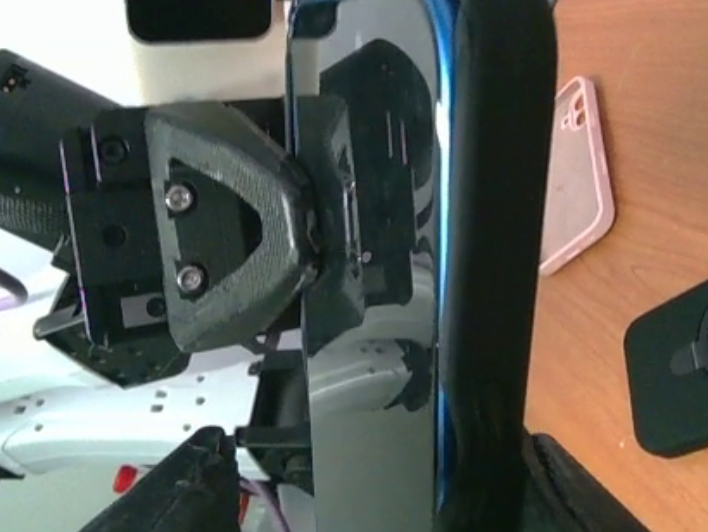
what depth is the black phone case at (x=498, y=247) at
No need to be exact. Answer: The black phone case at (x=498, y=247) is at a depth of 7 centimeters.
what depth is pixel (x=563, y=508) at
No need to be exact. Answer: Pixel (x=563, y=508) is at a depth of 7 centimeters.
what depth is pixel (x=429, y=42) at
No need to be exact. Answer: Pixel (x=429, y=42) is at a depth of 7 centimeters.
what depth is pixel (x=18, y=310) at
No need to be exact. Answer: Pixel (x=18, y=310) is at a depth of 37 centimeters.
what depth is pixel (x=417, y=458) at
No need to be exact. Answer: Pixel (x=417, y=458) is at a depth of 9 centimeters.
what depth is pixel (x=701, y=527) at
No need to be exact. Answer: Pixel (x=701, y=527) is at a depth of 30 centimeters.
